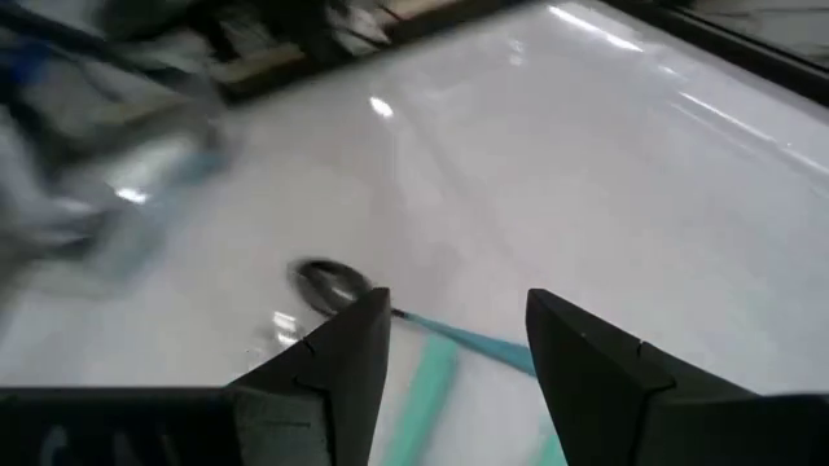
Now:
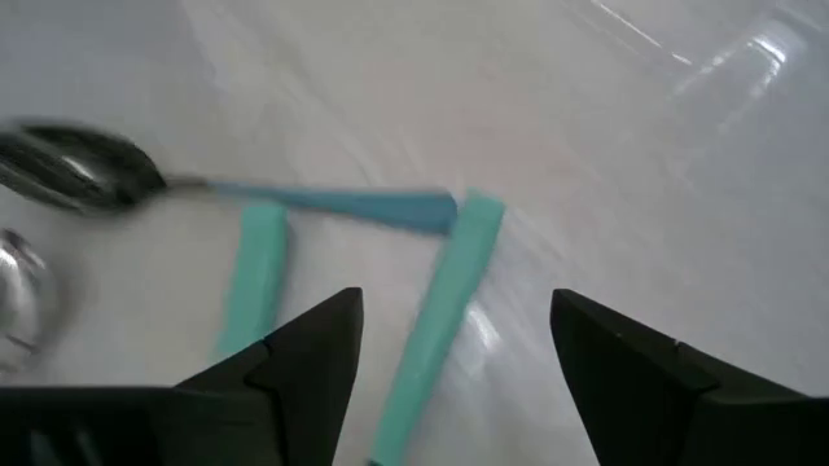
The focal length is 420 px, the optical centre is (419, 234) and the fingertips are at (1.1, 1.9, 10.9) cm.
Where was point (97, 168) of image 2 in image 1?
[350, 293]
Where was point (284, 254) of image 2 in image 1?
[447, 378]
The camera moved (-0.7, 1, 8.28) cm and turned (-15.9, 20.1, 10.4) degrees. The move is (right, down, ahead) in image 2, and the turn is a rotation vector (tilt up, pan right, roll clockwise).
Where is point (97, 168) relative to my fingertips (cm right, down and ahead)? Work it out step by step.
In image 1: (350, 293)
Lens distortion: small
Corrected for the turn = (350, 293) rotated by (15.9, -20.1, -10.4) degrees = (186, 203)
Disparity in x = 186 - 97 = 89 px
Pixels from centre = 186 - 419 = -233 px
Depth = (focal length * move right - pixels from centre * move ahead) / disparity = (420 * (-0.7) - (-233) * 8.28) / 89 = (-294 - (-1929.24)) / 89 = 1635.24 / 89 = 18.4 cm
Right of the camera: about -14.3 cm
Down from the camera: about -2.9 cm
From the fingertips = (right, down, depth) - fingertips = (-14.3, -2.9, 18.4) - (1.1, 1.9, 10.9) = (-15.4, -4.8, 7.5) cm
Between the fingers? no
